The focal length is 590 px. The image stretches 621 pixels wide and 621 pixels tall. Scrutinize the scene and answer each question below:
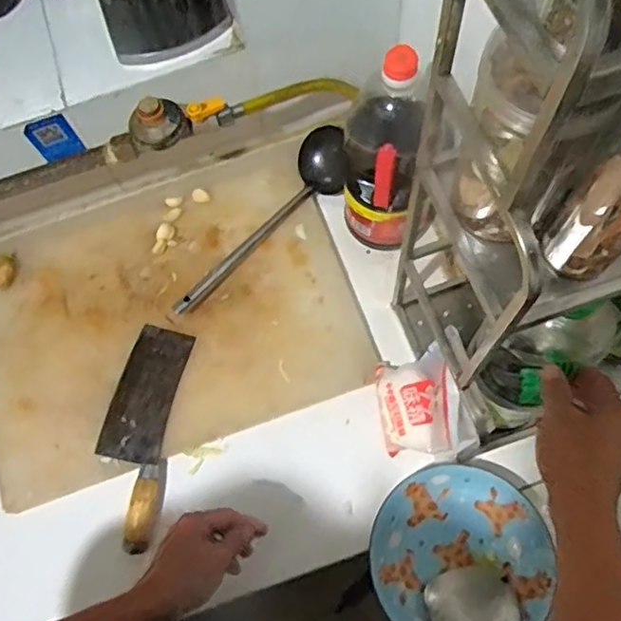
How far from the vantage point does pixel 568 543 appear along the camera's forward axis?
16.05 inches

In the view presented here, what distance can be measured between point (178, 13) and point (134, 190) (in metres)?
0.236

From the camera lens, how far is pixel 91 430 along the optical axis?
741 millimetres

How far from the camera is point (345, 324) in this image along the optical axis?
0.764m

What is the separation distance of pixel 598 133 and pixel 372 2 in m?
0.407

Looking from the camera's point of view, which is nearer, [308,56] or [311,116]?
[308,56]

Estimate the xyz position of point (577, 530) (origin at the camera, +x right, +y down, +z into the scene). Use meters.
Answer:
(0.182, 0.150, 0.408)

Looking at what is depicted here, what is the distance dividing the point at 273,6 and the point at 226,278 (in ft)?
1.086

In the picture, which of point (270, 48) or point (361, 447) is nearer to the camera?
point (270, 48)

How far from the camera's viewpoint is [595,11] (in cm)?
22.2

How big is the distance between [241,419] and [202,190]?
325 mm

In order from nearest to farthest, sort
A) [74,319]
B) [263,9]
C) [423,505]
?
[263,9], [423,505], [74,319]

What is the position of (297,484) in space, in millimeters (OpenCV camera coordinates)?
(-16, 217, 742)

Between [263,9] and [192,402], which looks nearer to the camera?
[263,9]

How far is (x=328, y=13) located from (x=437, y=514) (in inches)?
22.99

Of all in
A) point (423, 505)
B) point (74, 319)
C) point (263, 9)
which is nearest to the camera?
point (263, 9)

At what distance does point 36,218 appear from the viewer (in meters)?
0.815

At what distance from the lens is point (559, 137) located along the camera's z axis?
35.0 centimetres

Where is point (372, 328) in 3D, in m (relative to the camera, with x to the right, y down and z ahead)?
(0.081, 0.023, 0.771)

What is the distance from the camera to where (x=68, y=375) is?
2.473 ft

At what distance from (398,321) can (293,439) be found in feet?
0.666

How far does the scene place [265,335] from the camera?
0.766m

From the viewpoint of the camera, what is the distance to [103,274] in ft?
2.641
